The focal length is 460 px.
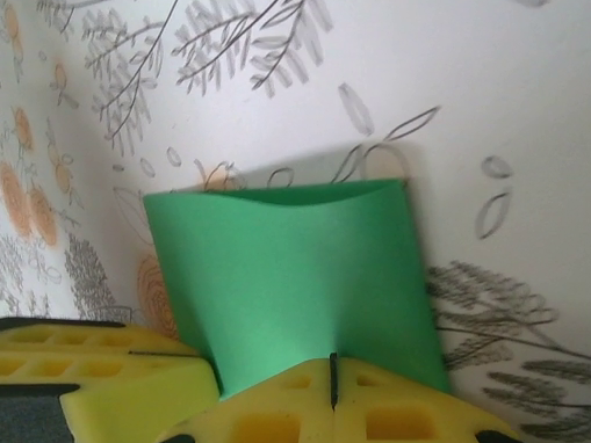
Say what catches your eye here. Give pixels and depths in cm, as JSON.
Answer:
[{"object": "sheet", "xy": [292, 277], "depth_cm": 9.4}]

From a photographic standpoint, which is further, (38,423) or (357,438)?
(38,423)

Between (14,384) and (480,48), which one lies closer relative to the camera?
(480,48)

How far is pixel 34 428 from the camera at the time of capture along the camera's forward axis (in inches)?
4.12

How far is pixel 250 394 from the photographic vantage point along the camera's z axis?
0.076m

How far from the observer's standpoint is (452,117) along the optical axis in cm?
6.2

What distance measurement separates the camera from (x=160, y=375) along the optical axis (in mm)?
121

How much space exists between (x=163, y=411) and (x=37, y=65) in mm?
131

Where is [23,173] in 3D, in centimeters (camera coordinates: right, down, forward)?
(-12.5, -2.2, 21.7)

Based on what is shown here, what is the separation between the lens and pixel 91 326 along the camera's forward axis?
150 mm

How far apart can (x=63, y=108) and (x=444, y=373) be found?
15.2 centimetres

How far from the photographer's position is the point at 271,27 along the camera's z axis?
8.2cm

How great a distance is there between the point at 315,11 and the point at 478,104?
0.107ft

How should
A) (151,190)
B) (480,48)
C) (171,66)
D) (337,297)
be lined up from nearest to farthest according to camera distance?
(480,48) < (337,297) < (171,66) < (151,190)

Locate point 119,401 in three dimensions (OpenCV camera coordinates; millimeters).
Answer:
(-42, 43, 112)

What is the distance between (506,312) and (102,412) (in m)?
0.092

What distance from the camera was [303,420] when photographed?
6.8 centimetres

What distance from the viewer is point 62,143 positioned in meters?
0.172
